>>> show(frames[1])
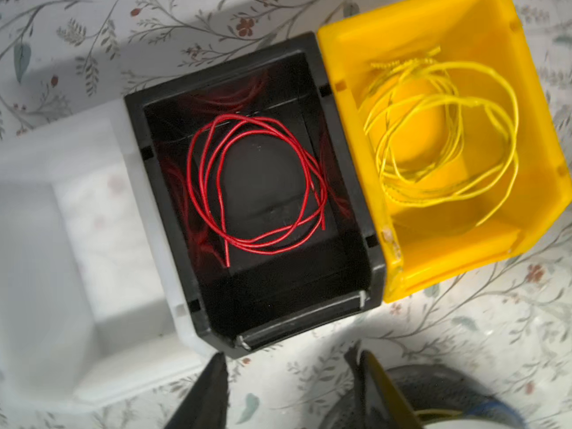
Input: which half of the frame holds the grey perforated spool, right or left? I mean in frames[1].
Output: right
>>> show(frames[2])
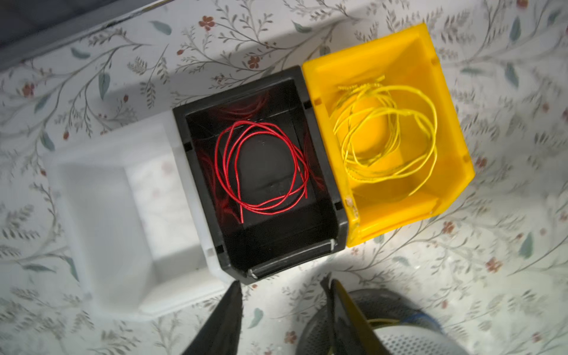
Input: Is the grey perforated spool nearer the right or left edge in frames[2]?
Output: right
